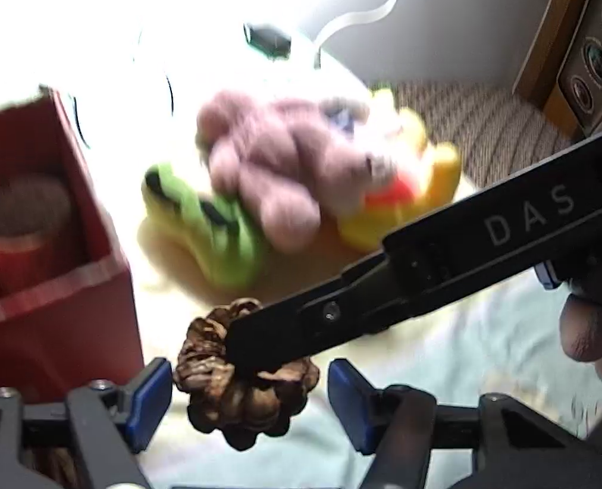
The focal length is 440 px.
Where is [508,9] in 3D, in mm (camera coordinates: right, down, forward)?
(622, -684, 1063)

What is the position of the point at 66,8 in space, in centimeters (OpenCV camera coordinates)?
(-35.2, -37.1, 54.3)

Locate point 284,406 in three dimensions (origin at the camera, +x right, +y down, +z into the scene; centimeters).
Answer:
(-0.5, 5.1, 13.4)

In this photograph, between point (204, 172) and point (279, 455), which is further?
point (204, 172)

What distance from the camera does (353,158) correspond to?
0.996ft

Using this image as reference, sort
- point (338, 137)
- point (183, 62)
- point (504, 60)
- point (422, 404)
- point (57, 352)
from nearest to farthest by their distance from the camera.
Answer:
1. point (422, 404)
2. point (57, 352)
3. point (338, 137)
4. point (183, 62)
5. point (504, 60)

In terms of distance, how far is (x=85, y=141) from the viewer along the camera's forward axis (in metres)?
0.45

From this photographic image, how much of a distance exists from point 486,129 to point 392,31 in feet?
1.09

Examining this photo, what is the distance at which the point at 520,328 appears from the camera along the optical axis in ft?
1.28

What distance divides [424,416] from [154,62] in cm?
66.5

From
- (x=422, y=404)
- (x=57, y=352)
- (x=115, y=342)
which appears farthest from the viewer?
(x=115, y=342)

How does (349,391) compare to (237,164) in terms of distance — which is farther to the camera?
(237,164)

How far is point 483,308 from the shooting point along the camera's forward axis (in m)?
0.40

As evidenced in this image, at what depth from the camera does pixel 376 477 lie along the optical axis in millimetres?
64

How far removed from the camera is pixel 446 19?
0.98m

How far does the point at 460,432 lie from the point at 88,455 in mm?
77

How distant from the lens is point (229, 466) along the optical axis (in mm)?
247

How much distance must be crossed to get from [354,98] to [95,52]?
0.50m

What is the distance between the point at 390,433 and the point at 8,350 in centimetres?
17.6

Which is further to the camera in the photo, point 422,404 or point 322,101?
point 322,101

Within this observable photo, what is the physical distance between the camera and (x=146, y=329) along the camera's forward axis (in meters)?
0.30

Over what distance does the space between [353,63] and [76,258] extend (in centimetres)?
80.7

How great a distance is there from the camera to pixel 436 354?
0.35 meters
